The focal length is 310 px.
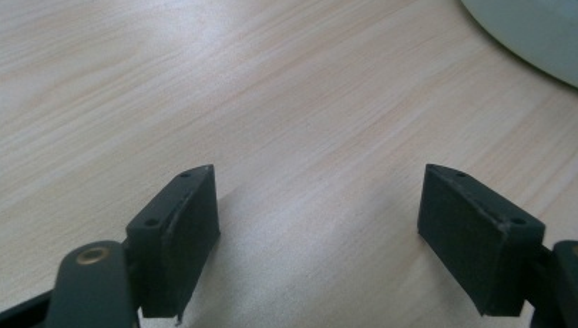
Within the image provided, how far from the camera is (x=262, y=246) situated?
0.356ft

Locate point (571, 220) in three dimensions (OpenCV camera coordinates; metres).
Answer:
(0.108, 0.022, 0.117)

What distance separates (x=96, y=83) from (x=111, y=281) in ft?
0.39

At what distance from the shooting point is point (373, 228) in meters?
0.11

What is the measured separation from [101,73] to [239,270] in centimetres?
11.3

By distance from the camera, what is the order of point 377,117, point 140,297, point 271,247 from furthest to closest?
point 377,117
point 271,247
point 140,297

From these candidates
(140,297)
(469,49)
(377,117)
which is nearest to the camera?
(140,297)

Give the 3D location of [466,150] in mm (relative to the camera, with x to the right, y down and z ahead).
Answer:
(75, -6, 131)

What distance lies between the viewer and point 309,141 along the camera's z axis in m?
0.13

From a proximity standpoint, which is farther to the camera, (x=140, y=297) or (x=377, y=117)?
(x=377, y=117)

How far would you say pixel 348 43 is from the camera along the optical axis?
15.9cm

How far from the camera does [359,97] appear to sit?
5.60 inches

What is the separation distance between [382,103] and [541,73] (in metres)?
0.09

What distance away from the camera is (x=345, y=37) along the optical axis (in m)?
0.16

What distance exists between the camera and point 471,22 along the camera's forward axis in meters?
0.17

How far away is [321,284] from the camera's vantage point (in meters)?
0.10

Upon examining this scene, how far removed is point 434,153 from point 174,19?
14.6cm

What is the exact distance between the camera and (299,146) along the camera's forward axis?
0.13 m

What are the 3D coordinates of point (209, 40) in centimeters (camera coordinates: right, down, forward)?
(-4.0, -6.2, 15.6)

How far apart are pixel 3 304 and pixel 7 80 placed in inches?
3.94

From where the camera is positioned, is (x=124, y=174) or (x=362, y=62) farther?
(x=362, y=62)

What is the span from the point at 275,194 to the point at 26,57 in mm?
138

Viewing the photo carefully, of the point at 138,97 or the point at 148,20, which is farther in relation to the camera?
the point at 148,20
